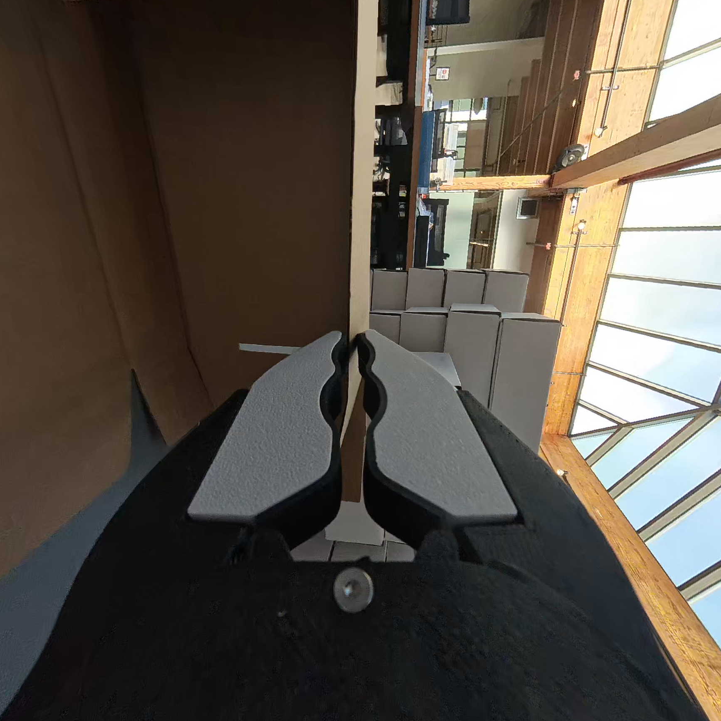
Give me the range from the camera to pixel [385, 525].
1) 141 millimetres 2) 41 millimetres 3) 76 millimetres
3
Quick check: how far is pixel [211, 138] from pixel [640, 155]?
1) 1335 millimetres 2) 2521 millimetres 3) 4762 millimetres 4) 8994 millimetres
3
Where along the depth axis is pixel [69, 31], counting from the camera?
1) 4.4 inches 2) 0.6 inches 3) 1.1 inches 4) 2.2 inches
1
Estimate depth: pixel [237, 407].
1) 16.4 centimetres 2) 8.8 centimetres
2
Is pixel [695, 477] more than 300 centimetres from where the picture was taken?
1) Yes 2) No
1
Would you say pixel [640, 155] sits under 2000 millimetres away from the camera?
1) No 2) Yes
1
